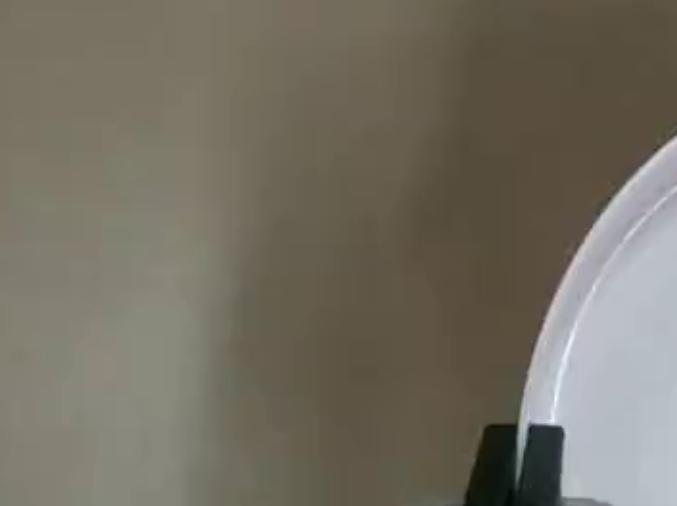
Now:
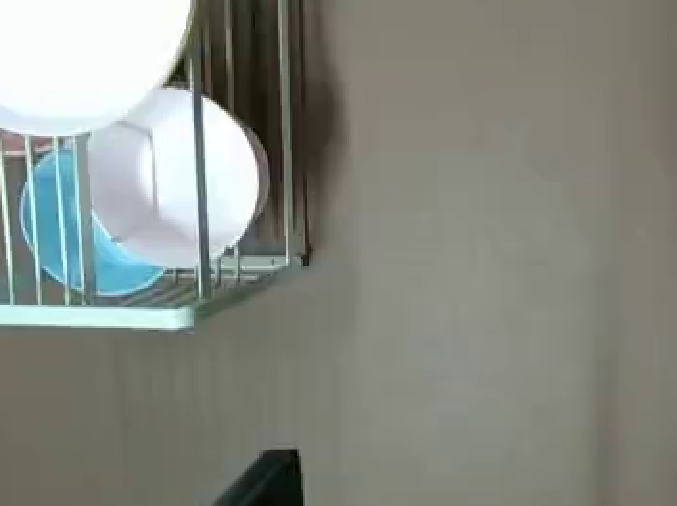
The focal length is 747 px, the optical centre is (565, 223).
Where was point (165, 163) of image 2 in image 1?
out of view
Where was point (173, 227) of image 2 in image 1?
out of view
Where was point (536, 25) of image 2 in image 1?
[320, 121]
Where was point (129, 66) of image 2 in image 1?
out of view
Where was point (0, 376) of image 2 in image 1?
out of view
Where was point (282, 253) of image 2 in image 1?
out of view
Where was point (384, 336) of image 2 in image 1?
out of view
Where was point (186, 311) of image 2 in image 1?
out of view
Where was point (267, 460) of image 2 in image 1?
on the gripper
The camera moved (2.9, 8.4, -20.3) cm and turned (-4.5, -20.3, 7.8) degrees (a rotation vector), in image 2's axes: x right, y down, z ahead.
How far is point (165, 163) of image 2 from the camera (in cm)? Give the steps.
Match in image 1: out of view, so can't triangulate
Estimated depth ~ 53.1 cm
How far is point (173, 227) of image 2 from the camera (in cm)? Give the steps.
Match in image 1: out of view, so can't triangulate
Estimated depth ~ 53.2 cm
